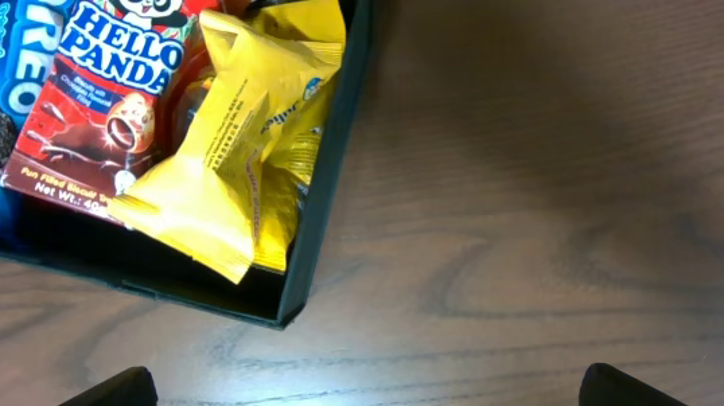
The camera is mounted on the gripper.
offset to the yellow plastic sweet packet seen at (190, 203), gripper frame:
7.4 centimeters to the left, 0.8 centimeters up, 10.4 centimeters forward
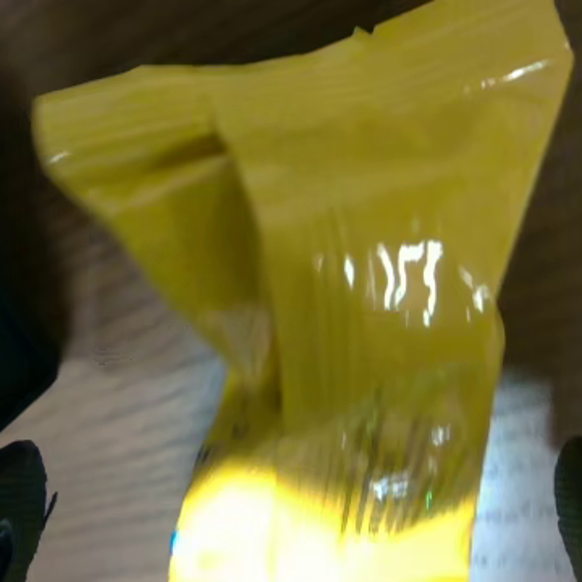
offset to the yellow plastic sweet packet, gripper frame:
0.2 centimeters to the right, 5.8 centimeters up, 1.7 centimeters back
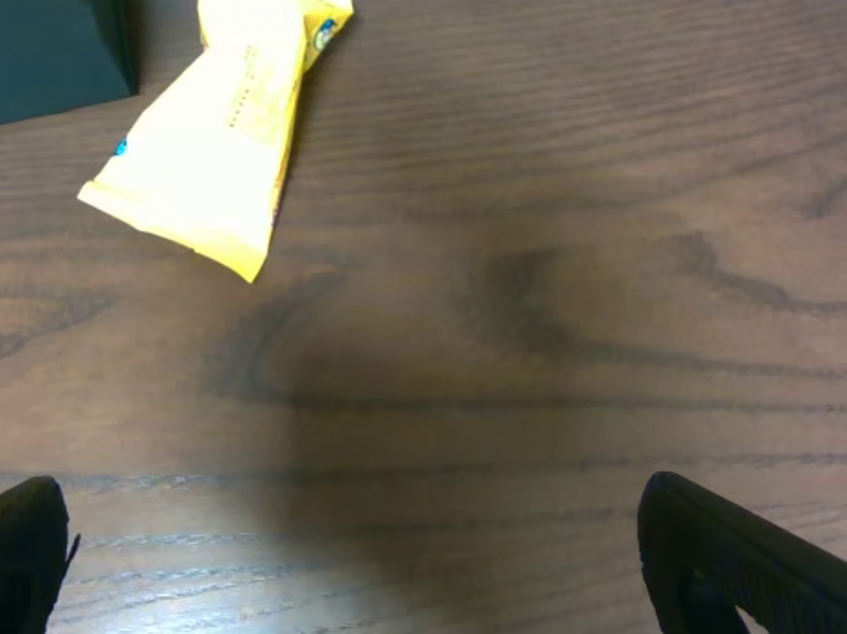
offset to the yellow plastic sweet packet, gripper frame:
5.4 centimeters to the left, 2.6 centimeters up, 13.1 centimeters forward
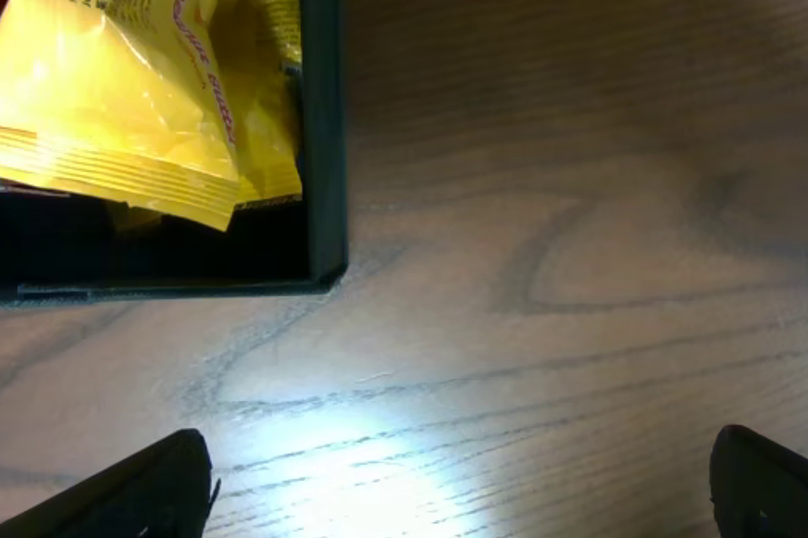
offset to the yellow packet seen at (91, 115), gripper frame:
8.0 centimeters to the left, 5.7 centimeters up, 4.5 centimeters forward
